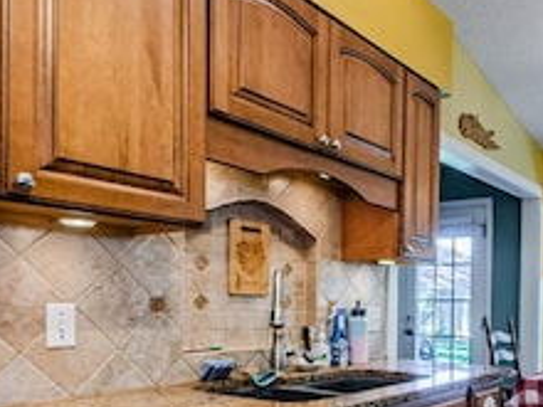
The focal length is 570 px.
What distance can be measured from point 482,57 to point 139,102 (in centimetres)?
258

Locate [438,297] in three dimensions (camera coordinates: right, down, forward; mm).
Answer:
(1569, 875, 5020)

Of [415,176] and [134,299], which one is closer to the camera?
[134,299]

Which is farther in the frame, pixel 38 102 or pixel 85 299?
pixel 85 299

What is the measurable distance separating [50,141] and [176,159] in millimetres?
300

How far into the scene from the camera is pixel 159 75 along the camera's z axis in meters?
1.58

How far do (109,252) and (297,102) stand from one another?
2.35ft

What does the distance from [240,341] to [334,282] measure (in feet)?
1.71

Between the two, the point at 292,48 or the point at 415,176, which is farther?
the point at 415,176

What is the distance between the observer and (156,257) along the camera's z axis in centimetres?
189

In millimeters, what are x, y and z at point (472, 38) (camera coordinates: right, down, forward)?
(1208, -957, 3304)

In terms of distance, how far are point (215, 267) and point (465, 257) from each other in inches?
137

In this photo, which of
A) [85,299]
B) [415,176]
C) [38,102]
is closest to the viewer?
[38,102]

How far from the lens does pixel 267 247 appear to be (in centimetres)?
221

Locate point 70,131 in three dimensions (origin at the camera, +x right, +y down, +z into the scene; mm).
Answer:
(-405, -140, 1423)

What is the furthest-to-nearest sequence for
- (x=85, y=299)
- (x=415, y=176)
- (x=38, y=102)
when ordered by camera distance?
(x=415, y=176) → (x=85, y=299) → (x=38, y=102)

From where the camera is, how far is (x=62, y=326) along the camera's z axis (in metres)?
1.67

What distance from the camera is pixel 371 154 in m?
2.15

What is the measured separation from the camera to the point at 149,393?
1.72 meters

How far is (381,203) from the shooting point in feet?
7.39

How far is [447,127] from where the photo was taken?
324cm

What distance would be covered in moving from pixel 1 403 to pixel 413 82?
1834 millimetres

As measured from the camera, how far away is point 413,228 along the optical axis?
2.34 meters
